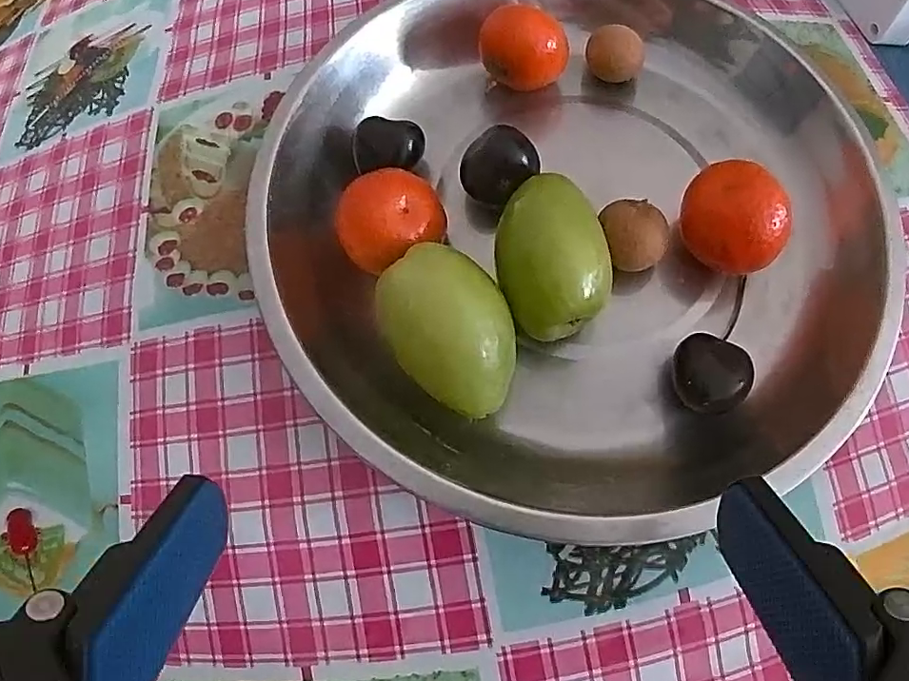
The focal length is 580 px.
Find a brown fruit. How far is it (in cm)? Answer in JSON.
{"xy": [638, 233], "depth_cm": 18.6}
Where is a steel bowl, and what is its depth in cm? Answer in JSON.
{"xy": [590, 452], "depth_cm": 17.9}
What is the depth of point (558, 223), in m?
0.17
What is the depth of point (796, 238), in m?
0.20
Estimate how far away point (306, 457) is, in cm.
18.6
